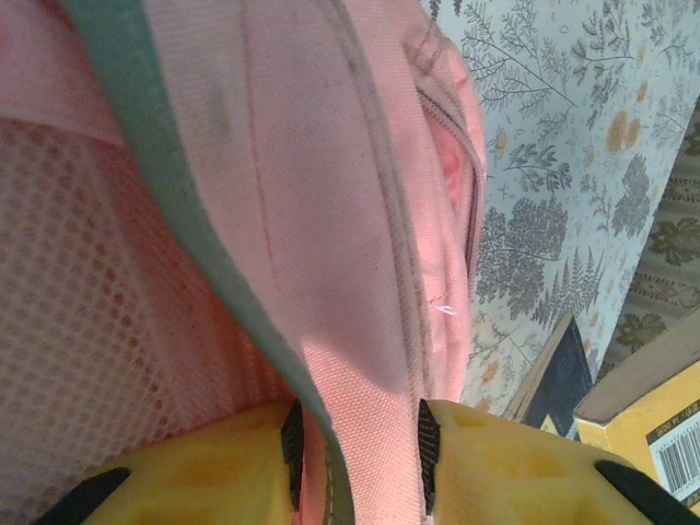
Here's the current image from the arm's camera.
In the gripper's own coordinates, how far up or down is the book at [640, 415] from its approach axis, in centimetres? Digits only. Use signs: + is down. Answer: 4.6
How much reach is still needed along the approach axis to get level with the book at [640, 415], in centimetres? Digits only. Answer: 4.6
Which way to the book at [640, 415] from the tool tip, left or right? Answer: right
